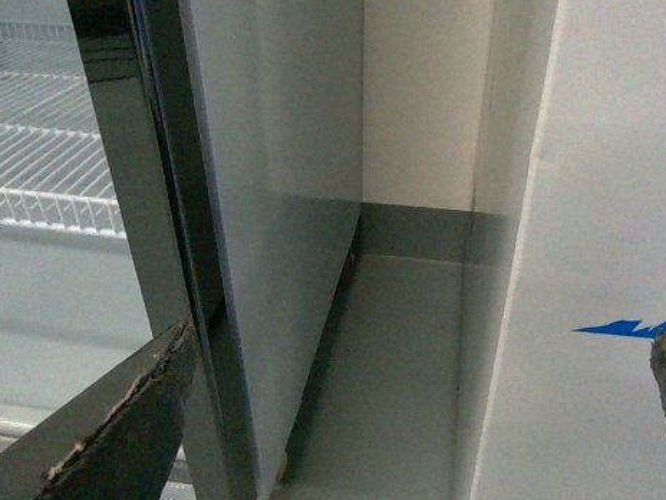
From the tips of the fingers, how far is it to the fridge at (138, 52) (cm)? Return JSON. -> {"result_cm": 21.4}
